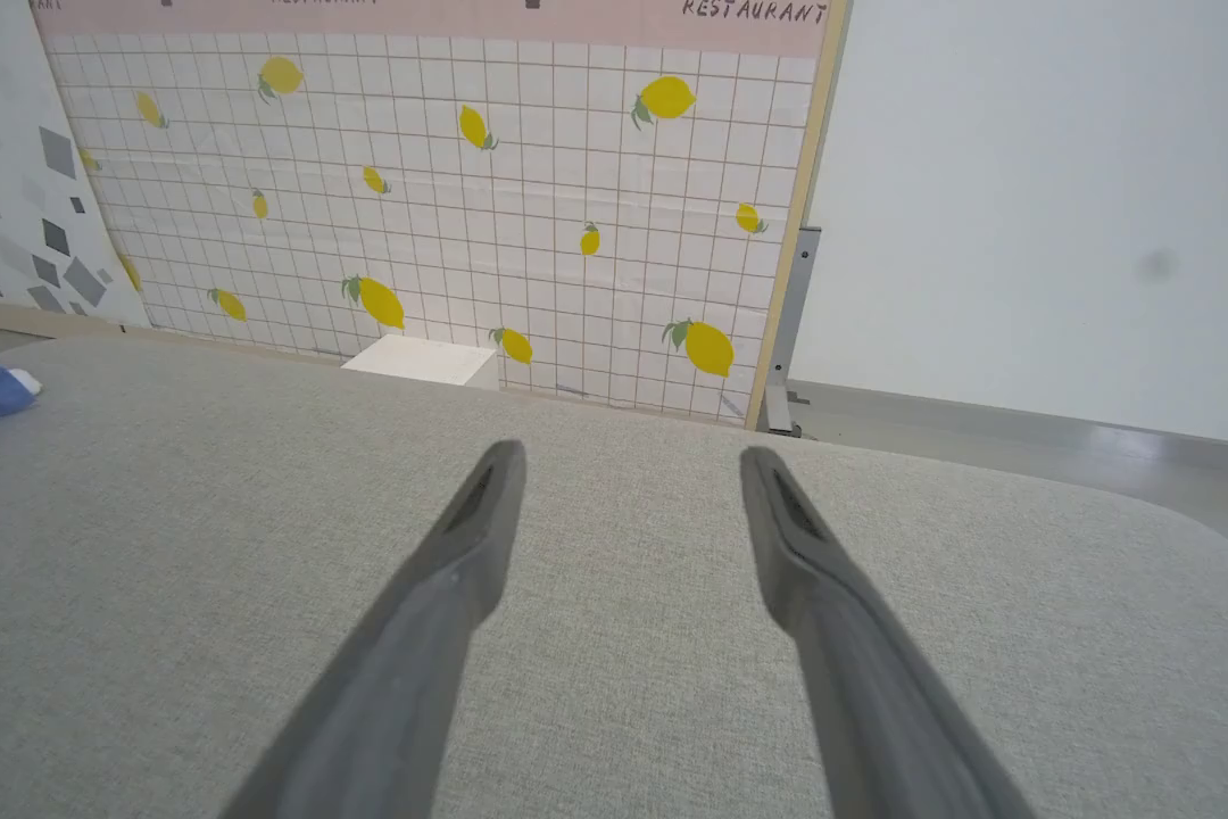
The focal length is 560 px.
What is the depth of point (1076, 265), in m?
0.894
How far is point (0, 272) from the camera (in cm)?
120.4
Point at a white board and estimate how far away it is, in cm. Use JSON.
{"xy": [1073, 212], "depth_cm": 85.7}
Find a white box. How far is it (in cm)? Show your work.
Location: (422, 360)
Edges: (364, 351), (497, 370)
Size in the image = sqrt((497 - 364)^2 + (370 - 351)^2) = 134 px
True size ≈ 24.3 cm
Distance from the camera = focal length * true size / size in the image = 560 * 24.3 / 134 = 101.6 cm
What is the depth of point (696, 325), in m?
0.905
